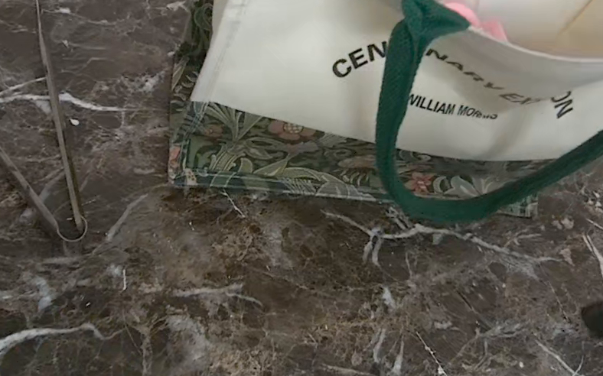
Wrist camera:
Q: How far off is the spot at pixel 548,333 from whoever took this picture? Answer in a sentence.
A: The distance between the lens and the spot at pixel 548,333 is 17.3 inches.
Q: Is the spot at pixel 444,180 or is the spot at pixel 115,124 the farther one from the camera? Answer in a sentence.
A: Between the spot at pixel 444,180 and the spot at pixel 115,124, the greater distance from the camera belongs to the spot at pixel 444,180.
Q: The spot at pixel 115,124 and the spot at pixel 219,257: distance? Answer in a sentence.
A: The real-world distance between the spot at pixel 115,124 and the spot at pixel 219,257 is approximately 4.8 inches.
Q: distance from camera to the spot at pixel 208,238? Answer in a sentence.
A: In camera coordinates, the spot at pixel 208,238 has a depth of 14.5 inches.
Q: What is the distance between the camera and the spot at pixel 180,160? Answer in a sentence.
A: The range from the camera to the spot at pixel 180,160 is 14.7 inches.
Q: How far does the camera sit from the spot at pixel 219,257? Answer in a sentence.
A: From where the picture was taken, the spot at pixel 219,257 is about 14.4 inches away.
